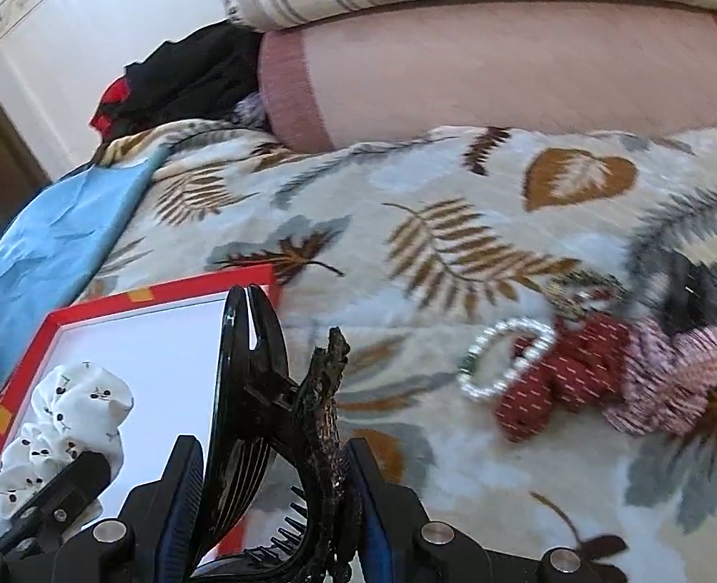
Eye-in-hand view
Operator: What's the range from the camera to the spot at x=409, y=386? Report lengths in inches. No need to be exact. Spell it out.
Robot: eleven inches
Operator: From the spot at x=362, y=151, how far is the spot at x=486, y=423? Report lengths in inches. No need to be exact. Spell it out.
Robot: sixteen inches
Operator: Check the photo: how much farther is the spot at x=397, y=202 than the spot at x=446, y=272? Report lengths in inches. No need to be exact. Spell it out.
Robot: three inches
